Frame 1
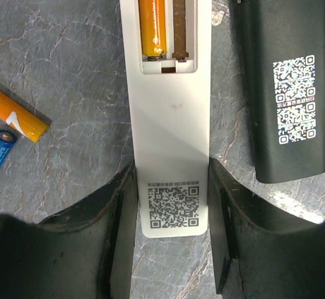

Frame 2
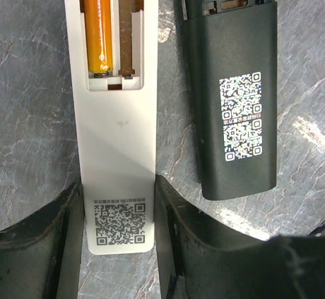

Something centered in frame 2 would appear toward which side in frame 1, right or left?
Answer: right
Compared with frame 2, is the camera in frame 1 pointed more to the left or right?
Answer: left
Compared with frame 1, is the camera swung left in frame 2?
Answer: no
